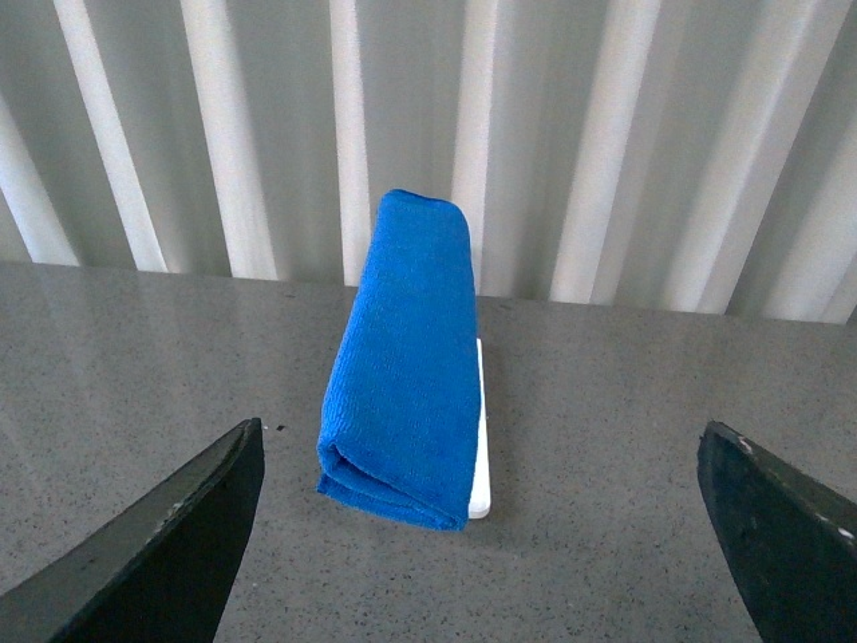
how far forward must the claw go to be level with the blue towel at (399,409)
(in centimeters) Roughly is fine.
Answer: 17
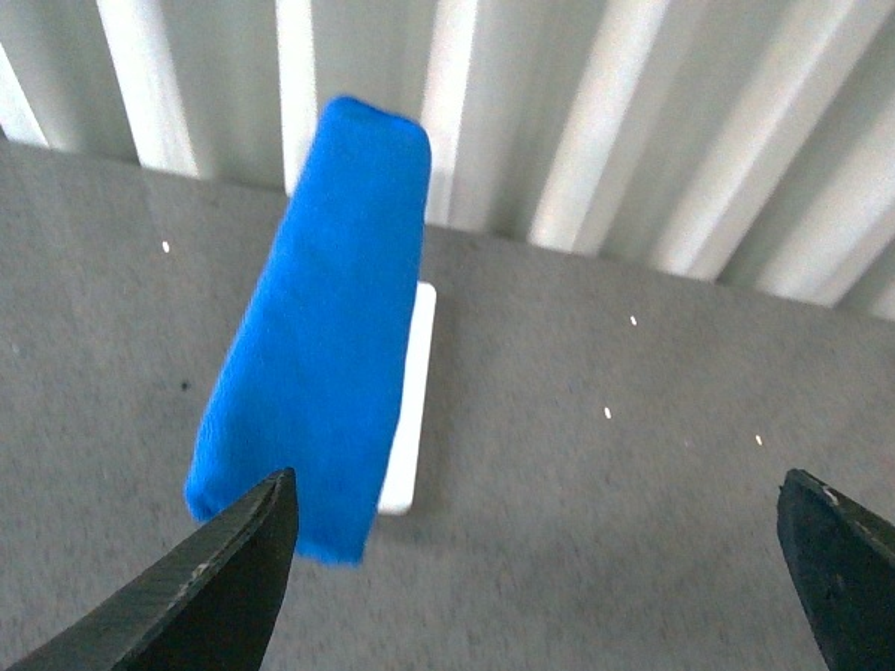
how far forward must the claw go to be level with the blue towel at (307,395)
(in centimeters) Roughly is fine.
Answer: 16
